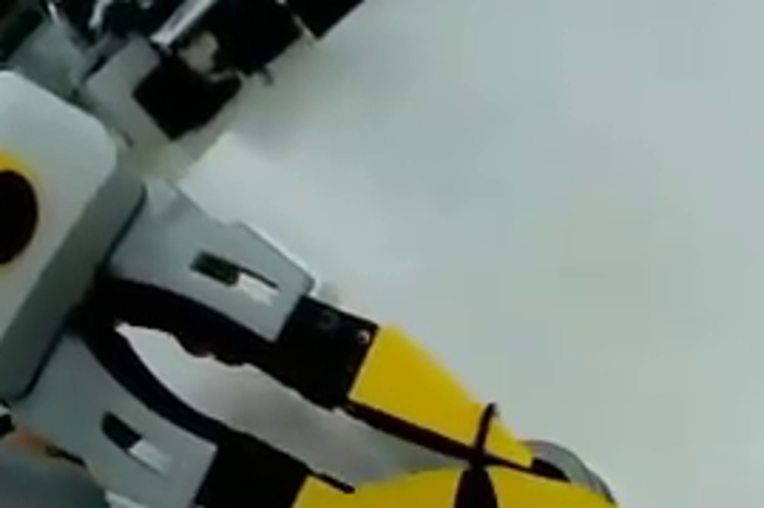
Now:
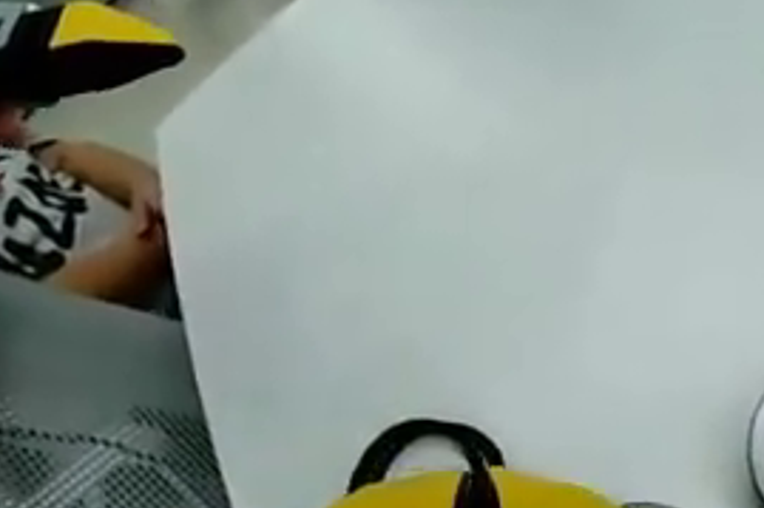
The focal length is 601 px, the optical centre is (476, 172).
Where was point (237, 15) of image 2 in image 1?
[165, 172]
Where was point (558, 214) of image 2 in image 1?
hidden
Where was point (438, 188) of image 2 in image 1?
hidden
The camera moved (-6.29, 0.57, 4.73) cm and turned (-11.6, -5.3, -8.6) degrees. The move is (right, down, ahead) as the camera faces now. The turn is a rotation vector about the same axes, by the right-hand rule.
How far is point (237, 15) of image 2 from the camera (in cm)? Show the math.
Same point in image 1: (165, 172)
Lens distortion: too large to triangulate
Depth by eye: about 312.0 cm
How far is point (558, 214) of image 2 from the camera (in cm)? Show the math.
Same point in image 1: hidden, so can't triangulate
Depth by eye: about 19.1 cm
